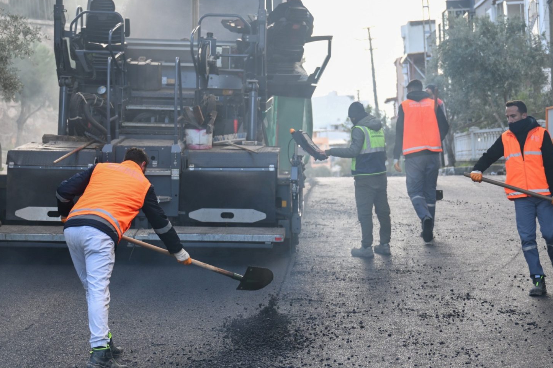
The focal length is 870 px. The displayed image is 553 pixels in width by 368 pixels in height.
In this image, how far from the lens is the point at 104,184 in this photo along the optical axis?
5.61 m

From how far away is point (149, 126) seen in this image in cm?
899

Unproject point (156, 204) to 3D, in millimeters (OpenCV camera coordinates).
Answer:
(-808, 141, 5826)

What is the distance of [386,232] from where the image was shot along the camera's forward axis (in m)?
9.55

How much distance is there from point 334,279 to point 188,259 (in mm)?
2343

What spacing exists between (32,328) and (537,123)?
4.73 metres

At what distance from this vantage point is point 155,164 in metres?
8.25

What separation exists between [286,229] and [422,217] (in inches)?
92.1

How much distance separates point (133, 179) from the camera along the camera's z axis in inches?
224

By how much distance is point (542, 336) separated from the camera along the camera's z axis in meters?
5.83

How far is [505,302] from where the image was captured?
22.9ft

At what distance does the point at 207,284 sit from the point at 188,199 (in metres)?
0.89

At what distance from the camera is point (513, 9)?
36959mm

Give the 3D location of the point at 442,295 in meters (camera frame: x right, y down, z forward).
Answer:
(1.41, 0.94, 7.30)

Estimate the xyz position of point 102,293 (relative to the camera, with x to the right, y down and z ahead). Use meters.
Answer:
(-1.08, 0.68, 5.34)

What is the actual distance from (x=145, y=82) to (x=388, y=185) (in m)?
9.08

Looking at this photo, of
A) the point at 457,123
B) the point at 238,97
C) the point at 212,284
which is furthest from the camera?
the point at 457,123

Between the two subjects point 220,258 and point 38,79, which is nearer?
point 220,258

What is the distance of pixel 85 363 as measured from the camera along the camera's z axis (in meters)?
5.39

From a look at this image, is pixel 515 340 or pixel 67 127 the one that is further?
pixel 67 127

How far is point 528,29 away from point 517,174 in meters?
25.8

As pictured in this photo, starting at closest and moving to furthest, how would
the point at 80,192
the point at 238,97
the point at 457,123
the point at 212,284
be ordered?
the point at 80,192, the point at 212,284, the point at 238,97, the point at 457,123
